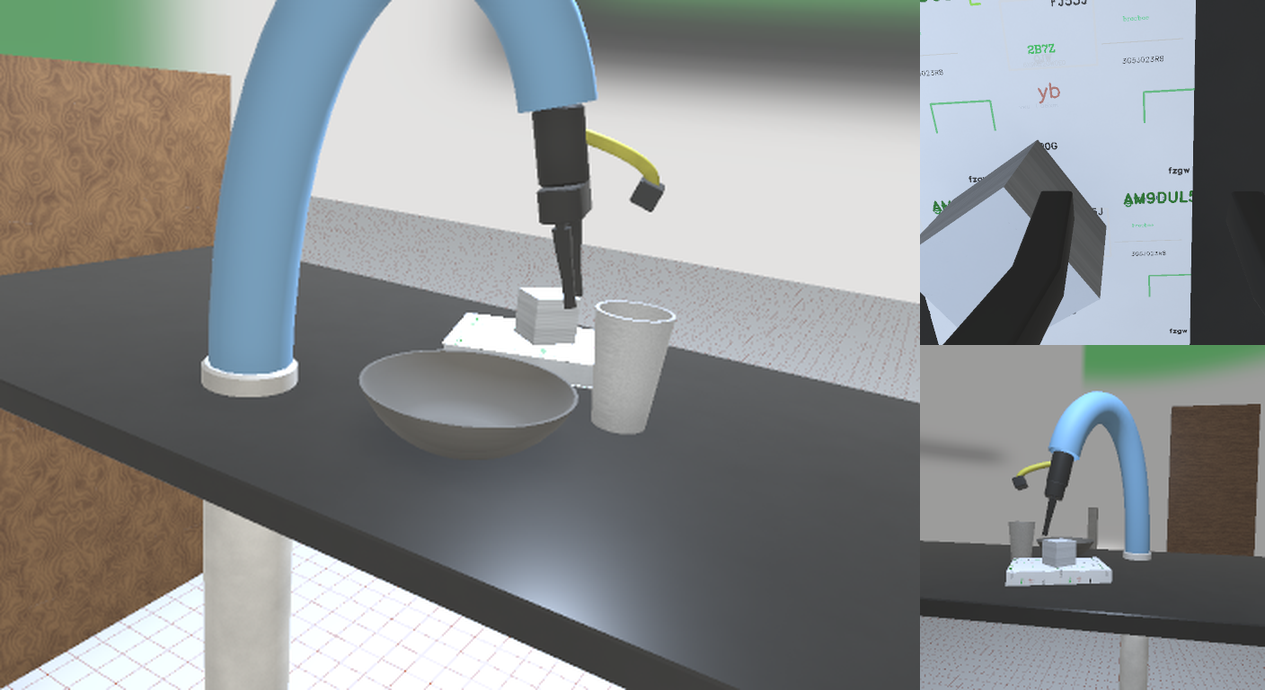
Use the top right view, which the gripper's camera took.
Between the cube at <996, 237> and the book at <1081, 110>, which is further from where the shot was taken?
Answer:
The book
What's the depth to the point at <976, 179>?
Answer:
~18.4 cm
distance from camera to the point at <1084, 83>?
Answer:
~16.4 cm
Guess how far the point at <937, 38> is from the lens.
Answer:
~16.2 cm
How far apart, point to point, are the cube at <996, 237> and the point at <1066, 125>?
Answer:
~6.1 cm
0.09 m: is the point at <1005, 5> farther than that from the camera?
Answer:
Yes
